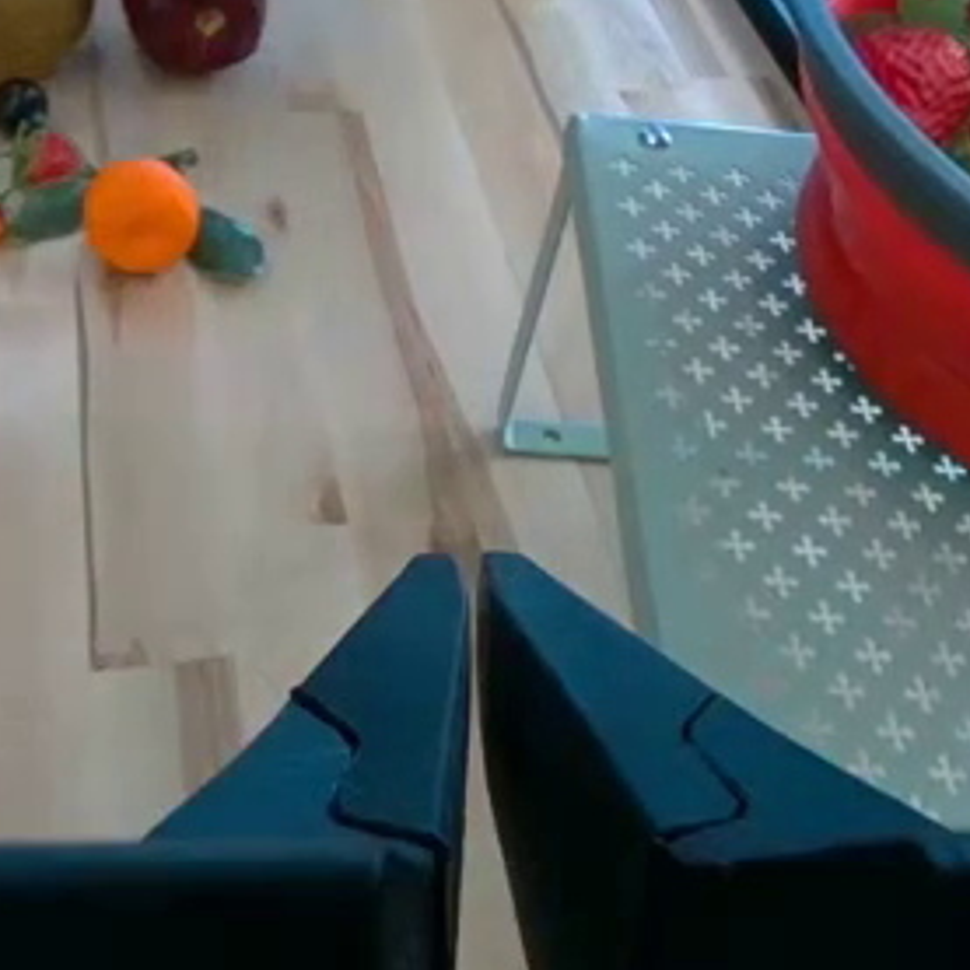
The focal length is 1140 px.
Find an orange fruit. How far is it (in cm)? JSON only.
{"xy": [138, 204], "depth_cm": 42.5}
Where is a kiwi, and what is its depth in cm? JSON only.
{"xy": [8, 12], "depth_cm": 47.8}
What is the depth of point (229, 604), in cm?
36.6
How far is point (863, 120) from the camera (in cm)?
20.4
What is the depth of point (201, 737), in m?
0.338
